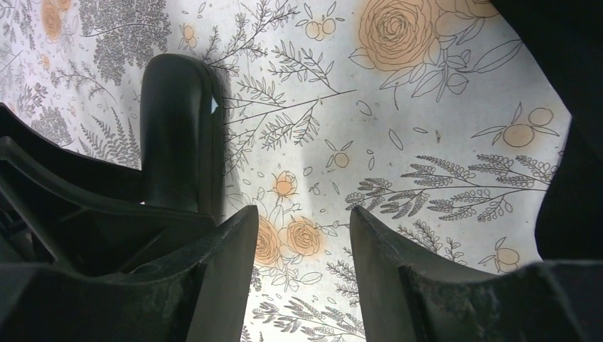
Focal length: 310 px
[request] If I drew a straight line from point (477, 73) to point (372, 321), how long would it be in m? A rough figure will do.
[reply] 0.12
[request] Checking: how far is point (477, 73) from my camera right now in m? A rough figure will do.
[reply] 0.14
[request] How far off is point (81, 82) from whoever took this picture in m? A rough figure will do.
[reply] 0.32
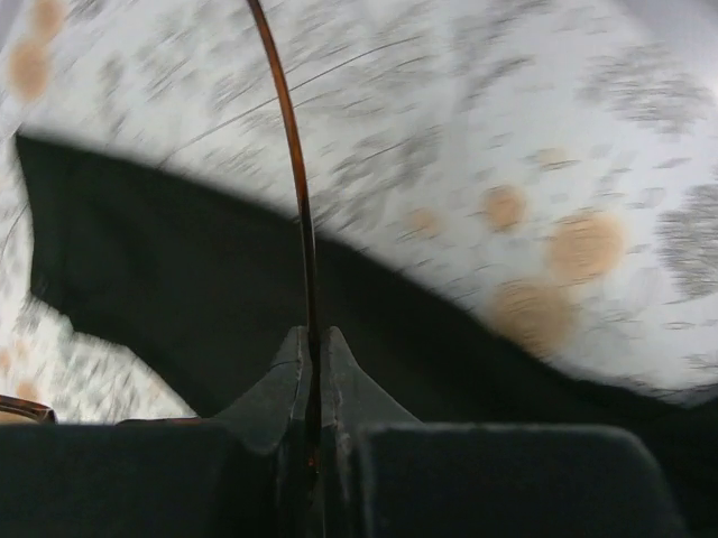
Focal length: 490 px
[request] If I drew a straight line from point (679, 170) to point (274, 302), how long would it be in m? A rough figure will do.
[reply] 0.20
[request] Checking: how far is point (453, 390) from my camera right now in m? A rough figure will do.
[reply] 0.23
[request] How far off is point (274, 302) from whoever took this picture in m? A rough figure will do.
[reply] 0.28
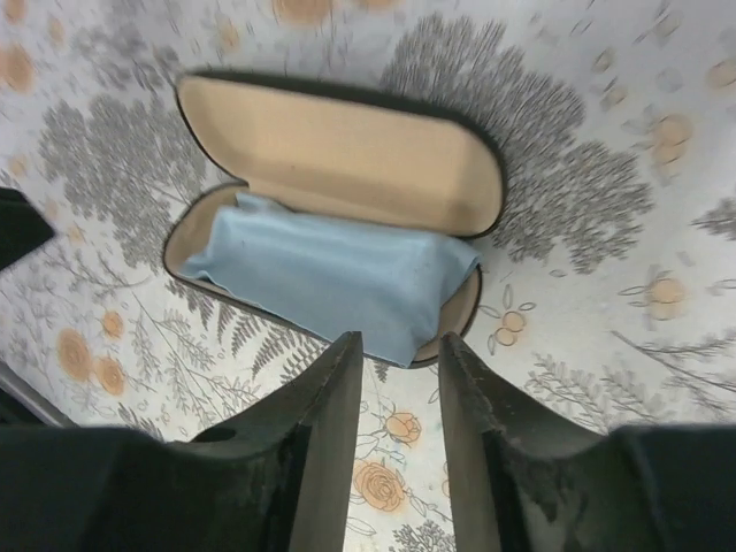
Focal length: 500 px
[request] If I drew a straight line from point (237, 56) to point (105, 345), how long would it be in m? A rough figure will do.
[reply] 0.22
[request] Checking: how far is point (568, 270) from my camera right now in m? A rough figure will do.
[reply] 0.20
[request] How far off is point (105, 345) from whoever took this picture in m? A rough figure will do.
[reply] 0.36
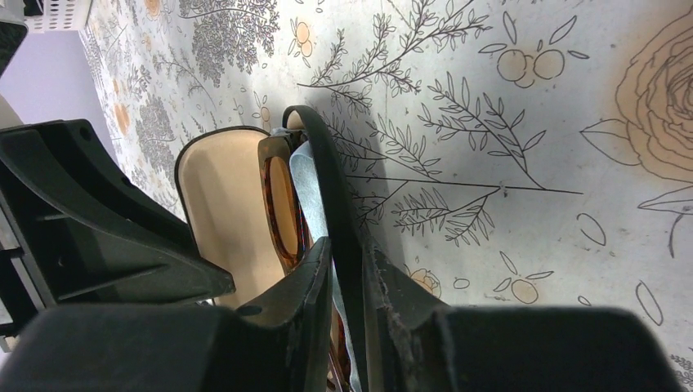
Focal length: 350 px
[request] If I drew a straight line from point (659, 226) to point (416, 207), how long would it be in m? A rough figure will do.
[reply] 0.08
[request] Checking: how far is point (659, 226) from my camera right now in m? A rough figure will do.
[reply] 0.09
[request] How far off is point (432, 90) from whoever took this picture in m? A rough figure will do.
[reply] 0.13
